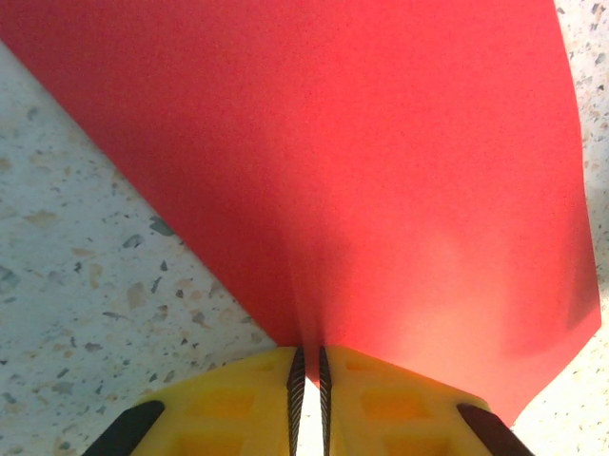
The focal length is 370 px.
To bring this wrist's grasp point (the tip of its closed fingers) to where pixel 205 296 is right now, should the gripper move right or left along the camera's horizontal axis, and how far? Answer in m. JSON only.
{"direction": "left", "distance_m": 0.022}

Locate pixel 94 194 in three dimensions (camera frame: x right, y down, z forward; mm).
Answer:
(-37, -6, 65)

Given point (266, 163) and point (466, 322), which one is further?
point (466, 322)

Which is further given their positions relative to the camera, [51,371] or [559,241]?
[559,241]

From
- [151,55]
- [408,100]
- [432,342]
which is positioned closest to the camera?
[151,55]

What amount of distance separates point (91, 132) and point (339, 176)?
0.157 ft

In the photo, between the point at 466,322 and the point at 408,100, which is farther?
the point at 466,322

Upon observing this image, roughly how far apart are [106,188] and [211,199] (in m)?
0.019

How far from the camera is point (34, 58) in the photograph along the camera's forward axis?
0.056 meters

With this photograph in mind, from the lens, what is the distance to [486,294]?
0.112m

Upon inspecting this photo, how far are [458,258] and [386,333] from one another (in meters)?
0.029

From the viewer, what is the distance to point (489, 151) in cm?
9.6

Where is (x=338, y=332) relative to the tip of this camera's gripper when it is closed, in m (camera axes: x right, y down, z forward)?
(0.007, -0.007, 0.001)

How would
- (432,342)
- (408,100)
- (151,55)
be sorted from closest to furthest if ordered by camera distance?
(151,55) → (408,100) → (432,342)

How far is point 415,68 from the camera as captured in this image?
8.1 centimetres

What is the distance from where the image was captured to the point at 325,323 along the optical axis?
0.301 ft

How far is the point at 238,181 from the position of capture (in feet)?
0.241

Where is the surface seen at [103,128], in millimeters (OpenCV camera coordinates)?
(-34, -17, 62)

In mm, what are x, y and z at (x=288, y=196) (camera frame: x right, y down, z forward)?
(-3, -7, 78)

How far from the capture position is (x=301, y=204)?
0.080 m

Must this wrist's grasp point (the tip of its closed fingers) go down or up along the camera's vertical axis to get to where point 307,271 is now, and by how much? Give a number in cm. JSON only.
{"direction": "up", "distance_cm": 2.4}

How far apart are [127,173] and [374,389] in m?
0.060

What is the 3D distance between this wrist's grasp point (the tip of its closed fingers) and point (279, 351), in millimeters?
13

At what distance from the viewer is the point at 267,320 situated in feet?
0.279

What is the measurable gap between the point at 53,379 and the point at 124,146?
48mm

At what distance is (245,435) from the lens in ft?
0.180

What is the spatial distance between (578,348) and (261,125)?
15.1 centimetres
